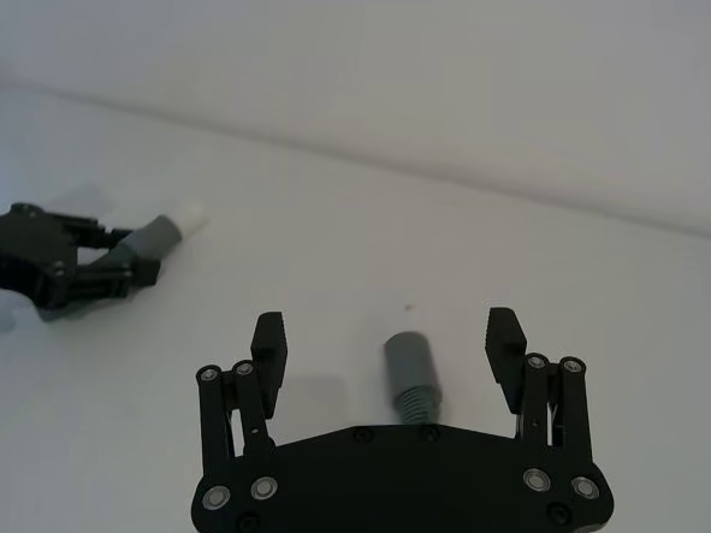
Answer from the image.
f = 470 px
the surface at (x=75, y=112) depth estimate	61 cm
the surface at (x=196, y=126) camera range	58 cm
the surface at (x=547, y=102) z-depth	45 cm
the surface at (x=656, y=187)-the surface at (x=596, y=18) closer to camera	the surface at (x=596, y=18)
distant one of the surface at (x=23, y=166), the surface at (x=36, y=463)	the surface at (x=23, y=166)
